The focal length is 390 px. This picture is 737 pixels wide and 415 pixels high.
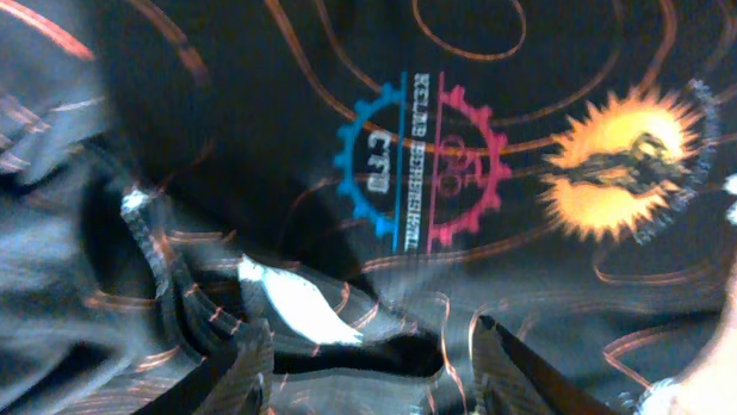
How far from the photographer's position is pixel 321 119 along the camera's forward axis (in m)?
0.104

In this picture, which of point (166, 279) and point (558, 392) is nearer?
point (558, 392)

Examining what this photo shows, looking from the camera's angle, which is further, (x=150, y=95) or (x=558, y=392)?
(x=150, y=95)

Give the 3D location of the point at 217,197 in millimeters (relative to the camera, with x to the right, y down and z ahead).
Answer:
(-40, -3, 103)

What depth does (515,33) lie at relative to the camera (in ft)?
0.338

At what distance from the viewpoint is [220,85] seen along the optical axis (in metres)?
0.097

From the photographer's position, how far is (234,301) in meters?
0.108

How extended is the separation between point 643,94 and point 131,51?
0.138 metres

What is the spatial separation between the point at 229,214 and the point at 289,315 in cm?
3.3

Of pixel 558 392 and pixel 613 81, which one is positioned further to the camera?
pixel 613 81

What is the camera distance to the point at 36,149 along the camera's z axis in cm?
9.0

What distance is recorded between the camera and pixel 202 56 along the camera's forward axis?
0.095 m

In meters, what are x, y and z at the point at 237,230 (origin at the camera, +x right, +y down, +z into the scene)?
(-0.036, 0.006, 0.105)

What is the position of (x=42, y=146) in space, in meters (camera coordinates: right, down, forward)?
(-0.076, -0.014, 0.090)

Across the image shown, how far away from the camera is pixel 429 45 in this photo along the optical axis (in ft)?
0.328

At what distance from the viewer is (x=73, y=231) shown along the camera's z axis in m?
0.094

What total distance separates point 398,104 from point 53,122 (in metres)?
0.084

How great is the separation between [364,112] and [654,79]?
84 millimetres

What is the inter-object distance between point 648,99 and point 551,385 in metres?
0.093

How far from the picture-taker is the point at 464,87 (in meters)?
0.104

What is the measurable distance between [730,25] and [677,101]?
0.022 m
